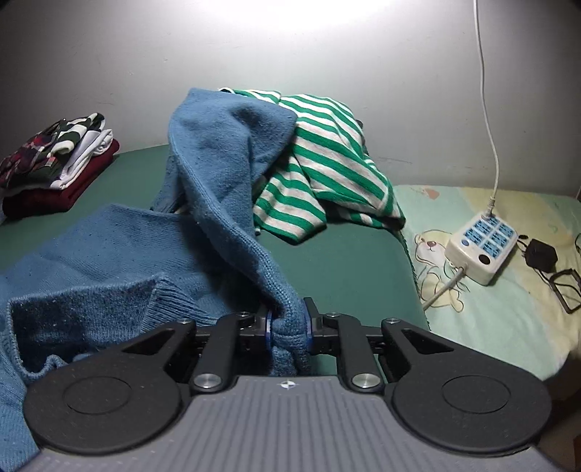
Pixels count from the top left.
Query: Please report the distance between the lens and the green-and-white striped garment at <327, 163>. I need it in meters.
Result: 0.272 m.
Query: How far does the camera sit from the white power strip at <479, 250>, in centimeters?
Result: 36.2 cm.
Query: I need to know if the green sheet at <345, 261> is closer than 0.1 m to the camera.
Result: No.
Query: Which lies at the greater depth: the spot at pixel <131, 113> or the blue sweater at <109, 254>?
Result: The spot at pixel <131, 113>.
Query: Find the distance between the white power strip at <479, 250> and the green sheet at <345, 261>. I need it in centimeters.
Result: 28.6 cm.
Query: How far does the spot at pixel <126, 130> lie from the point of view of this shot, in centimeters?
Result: 50.5 cm.
